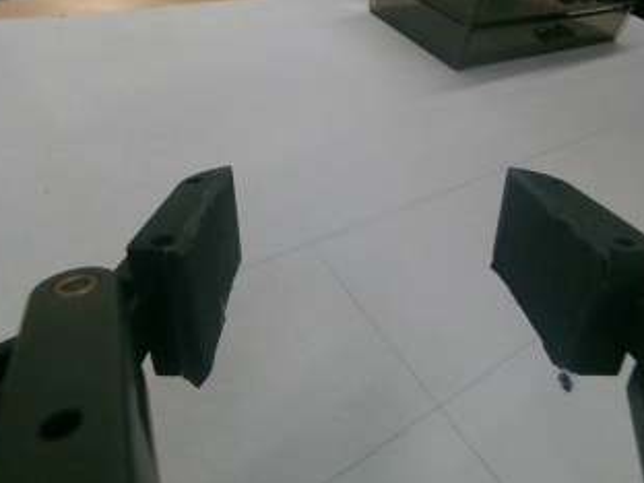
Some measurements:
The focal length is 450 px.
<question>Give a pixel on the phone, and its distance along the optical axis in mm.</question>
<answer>not in frame</answer>
